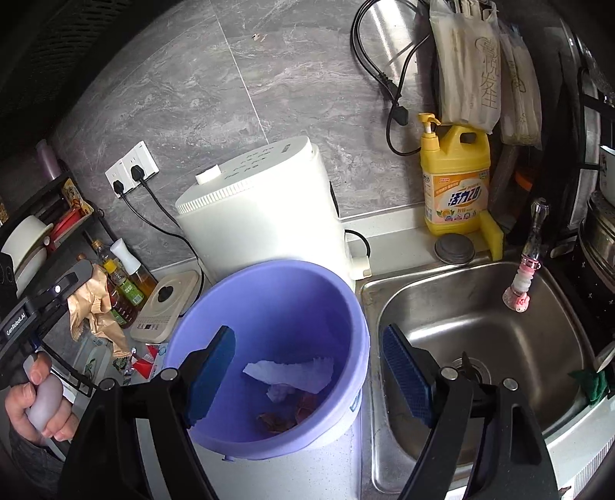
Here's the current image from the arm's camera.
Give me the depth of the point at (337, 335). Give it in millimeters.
262 mm
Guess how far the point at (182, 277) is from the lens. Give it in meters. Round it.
0.59 m
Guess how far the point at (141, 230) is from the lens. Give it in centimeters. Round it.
54 cm
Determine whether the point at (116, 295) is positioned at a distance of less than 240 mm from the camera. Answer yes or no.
no
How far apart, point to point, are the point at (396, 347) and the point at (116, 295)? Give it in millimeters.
730 mm
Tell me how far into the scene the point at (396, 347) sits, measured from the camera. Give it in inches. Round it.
4 in
